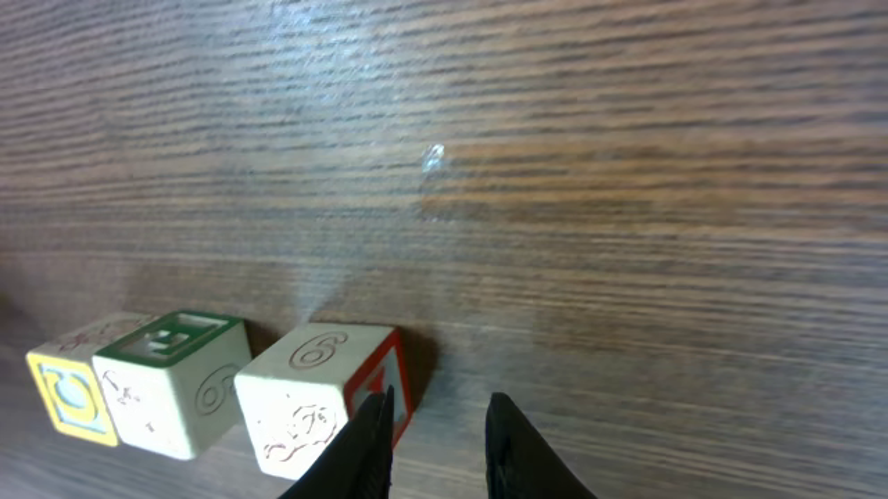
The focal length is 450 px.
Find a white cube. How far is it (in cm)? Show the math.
Pixel: (307, 383)
Edge pixels: (245, 420), (402, 368)
Size in pixels = √((402 - 245)² + (420 - 368)²) = 165 px
True size ≈ 3.9 cm
Distance = focal length × true size / size in pixels = 450 × 3.9 / 165 = 10.6 cm
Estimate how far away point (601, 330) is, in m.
0.102
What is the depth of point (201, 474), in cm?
17.8
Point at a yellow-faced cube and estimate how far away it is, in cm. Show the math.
Pixel: (60, 359)
Edge pixels: (62, 433), (93, 323)
Size in pixels = √((93 - 62)² + (433 - 323)²) = 114 px
True size ≈ 3.5 cm
Distance = focal length × true size / size in pixels = 450 × 3.5 / 114 = 13.8 cm
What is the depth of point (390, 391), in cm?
11.1
